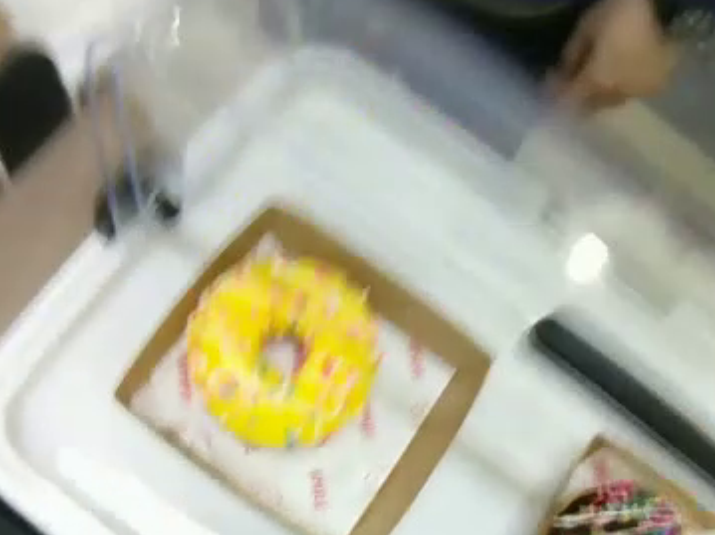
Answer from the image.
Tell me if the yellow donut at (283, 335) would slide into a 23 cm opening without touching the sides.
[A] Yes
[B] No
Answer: A
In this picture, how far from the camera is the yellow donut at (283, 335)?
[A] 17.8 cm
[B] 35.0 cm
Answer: B
